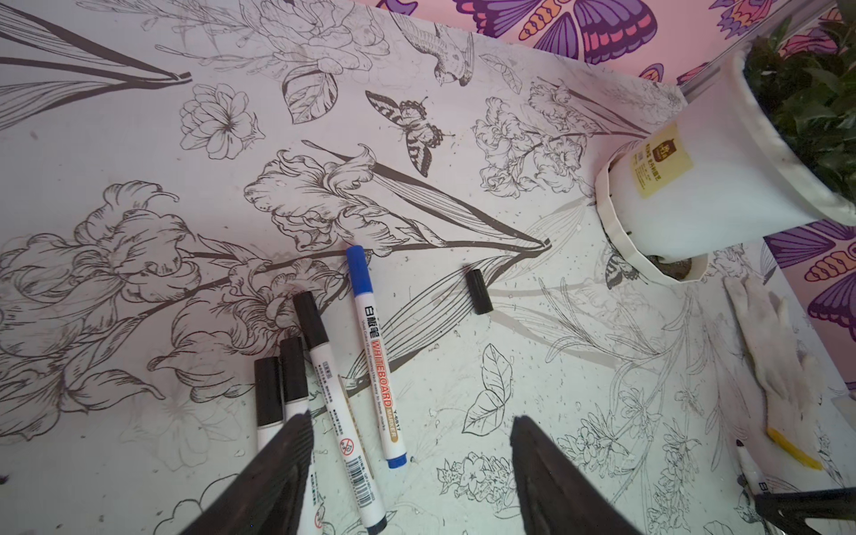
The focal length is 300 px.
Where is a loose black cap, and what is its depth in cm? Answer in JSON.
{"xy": [480, 293], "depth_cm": 24.5}
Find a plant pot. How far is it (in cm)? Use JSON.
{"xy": [694, 186], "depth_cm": 27.6}
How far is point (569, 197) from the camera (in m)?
0.343
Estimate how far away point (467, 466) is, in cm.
20.7
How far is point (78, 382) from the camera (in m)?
0.155
